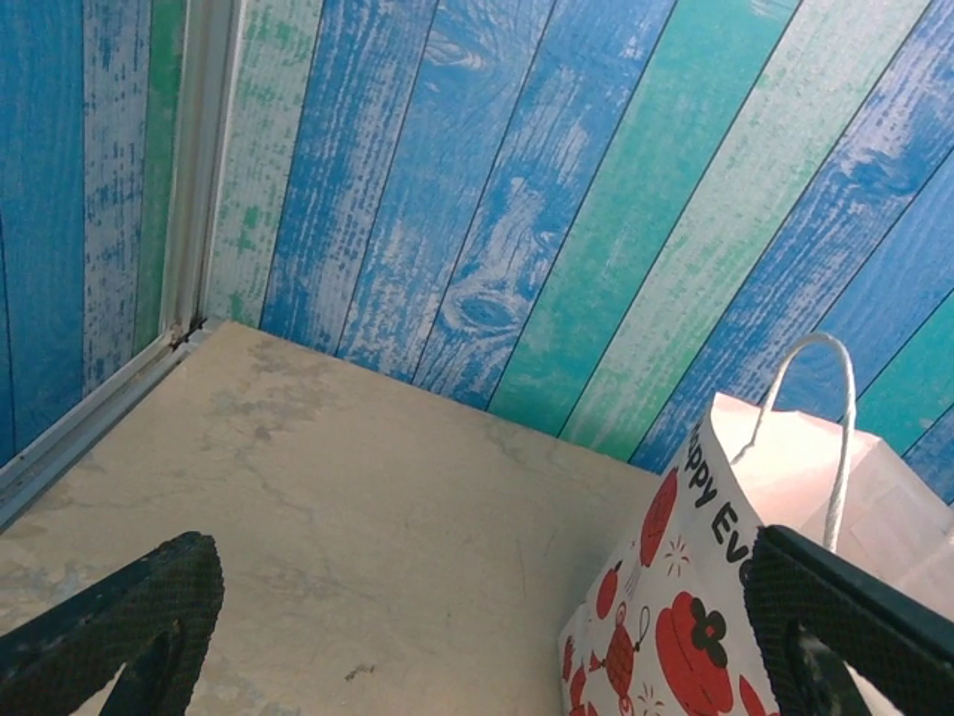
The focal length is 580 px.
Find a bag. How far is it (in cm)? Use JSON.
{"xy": [661, 640], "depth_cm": 29.9}
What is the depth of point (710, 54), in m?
0.505
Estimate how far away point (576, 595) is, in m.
0.515
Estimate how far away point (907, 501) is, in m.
0.328
